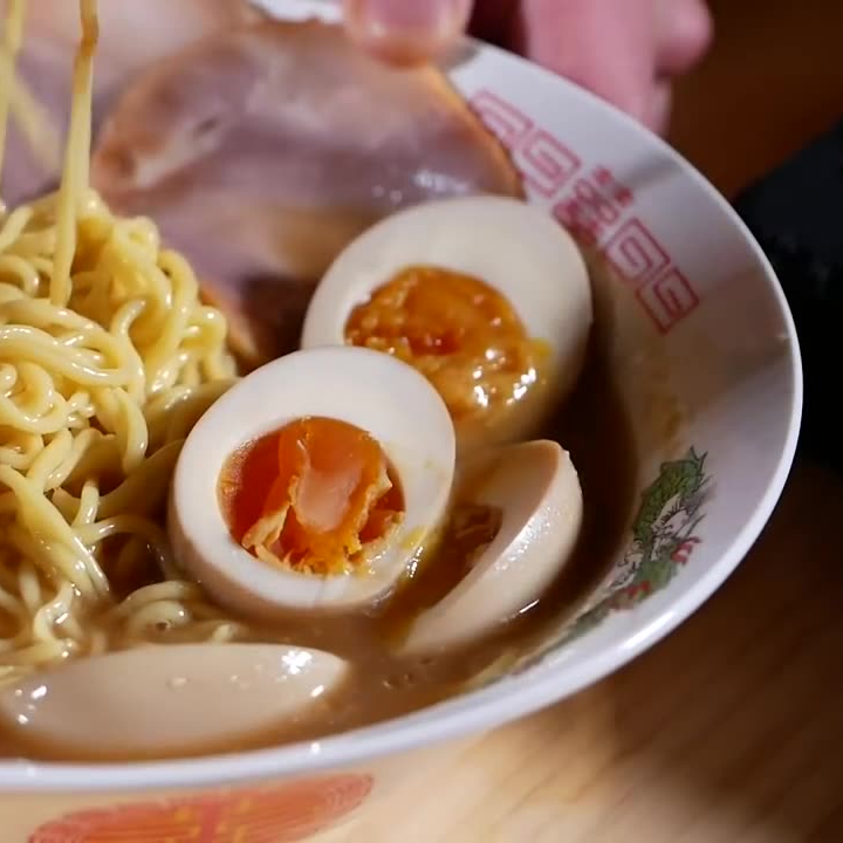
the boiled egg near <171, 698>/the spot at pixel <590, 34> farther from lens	the spot at pixel <590, 34>
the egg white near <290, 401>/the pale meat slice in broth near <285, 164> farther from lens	the pale meat slice in broth
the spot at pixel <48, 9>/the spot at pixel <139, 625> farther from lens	the spot at pixel <48, 9>
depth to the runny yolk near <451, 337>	0.324 m
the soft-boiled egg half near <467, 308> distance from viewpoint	0.326 m
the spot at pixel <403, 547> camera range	0.289 m
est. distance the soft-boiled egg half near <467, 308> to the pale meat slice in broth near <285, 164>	0.052 m
